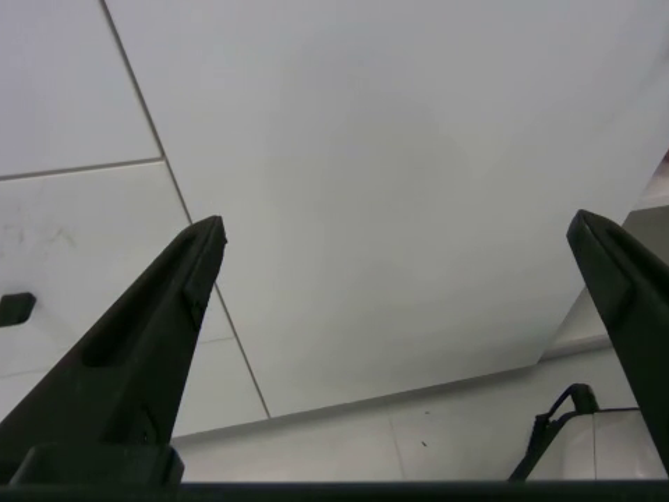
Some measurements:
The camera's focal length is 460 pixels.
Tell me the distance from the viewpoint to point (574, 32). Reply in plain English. 23.6 cm, roughly.
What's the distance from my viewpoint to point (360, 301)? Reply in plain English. 39.9 cm or so.
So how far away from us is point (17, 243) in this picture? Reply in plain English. It's about 29.5 cm away.
